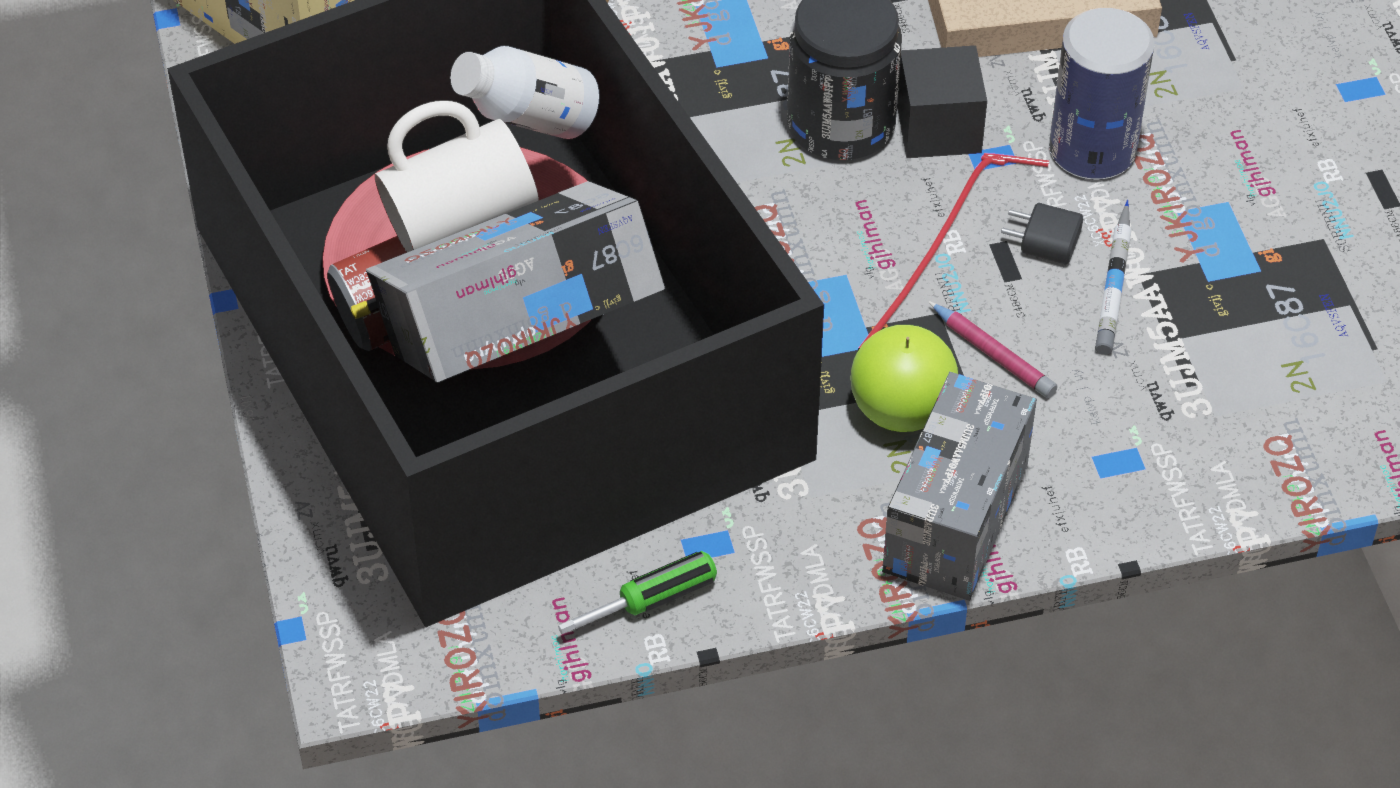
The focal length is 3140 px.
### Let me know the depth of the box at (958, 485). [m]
2.08

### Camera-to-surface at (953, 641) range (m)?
3.01

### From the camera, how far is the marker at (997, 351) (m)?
2.23

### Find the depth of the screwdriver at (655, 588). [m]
2.09

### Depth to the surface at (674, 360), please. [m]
2.02

